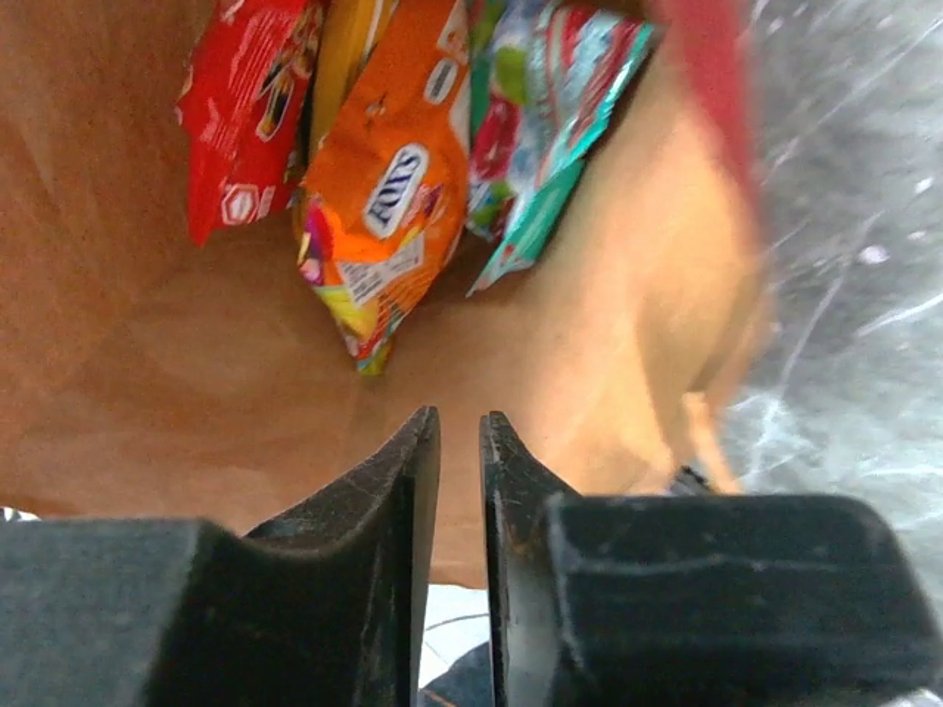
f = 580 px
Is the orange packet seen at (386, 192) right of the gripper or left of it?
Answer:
My answer: left.
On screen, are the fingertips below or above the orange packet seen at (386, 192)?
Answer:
In the shot, the fingertips are below the orange packet seen at (386, 192).
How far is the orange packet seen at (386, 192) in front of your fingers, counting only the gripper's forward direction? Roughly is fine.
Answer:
Approx. 10 centimeters.
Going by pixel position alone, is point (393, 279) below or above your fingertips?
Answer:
Point (393, 279) appears above the fingertips in the photo.
